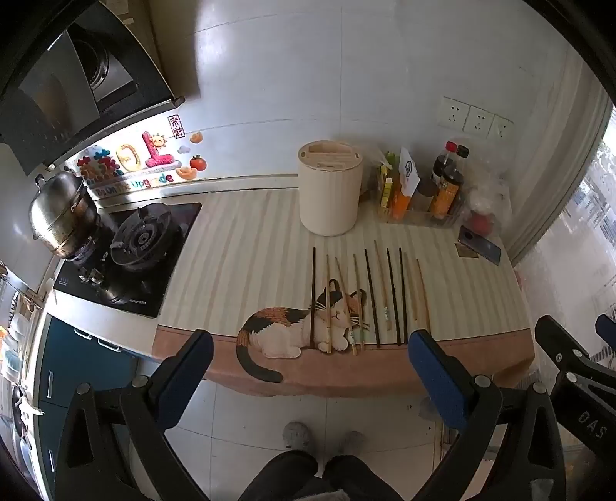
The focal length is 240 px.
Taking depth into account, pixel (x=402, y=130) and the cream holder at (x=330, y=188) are 279 millimetres apart.
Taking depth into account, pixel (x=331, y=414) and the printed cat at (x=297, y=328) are 808 millimetres apart.
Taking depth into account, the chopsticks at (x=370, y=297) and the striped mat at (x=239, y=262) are 309 millimetres apart.
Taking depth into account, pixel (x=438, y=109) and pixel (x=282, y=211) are 504 millimetres apart.
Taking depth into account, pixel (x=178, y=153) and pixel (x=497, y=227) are 953 millimetres apart.
